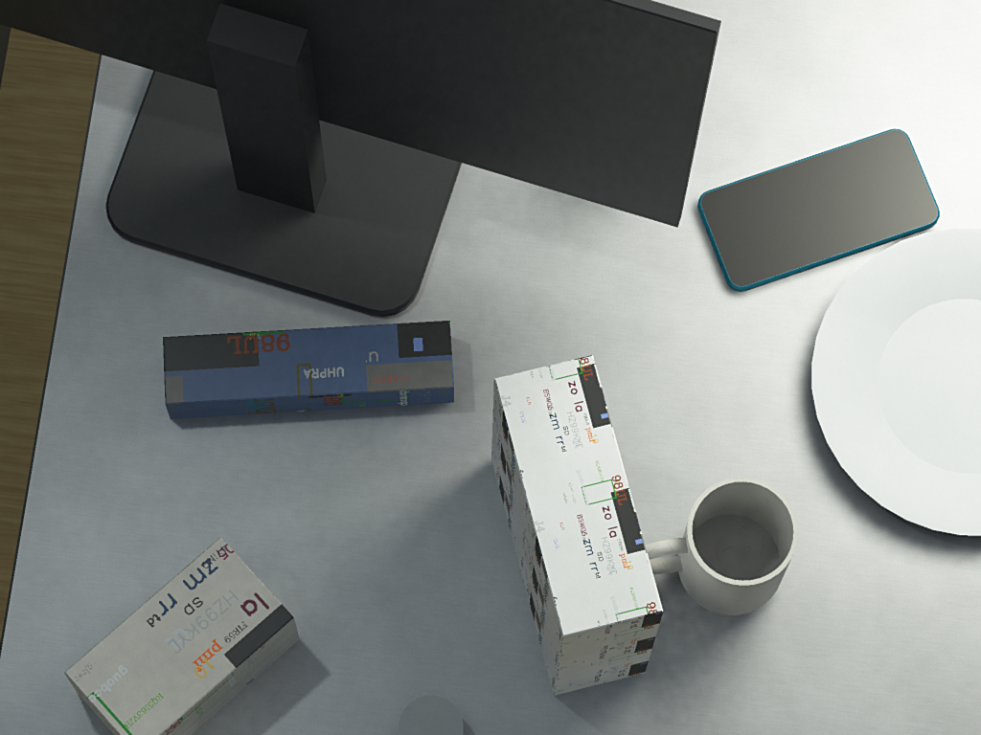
depth reading for the monitor at x=391, y=79 (cm): 194
straight-line distance the phone at x=818, y=210 to pixel x=748, y=495 (cm): 22
the phone at x=818, y=210 z-depth (cm): 216
the box at x=574, y=524 observed depth (cm): 190
range to pixel x=508, y=481 (cm): 202
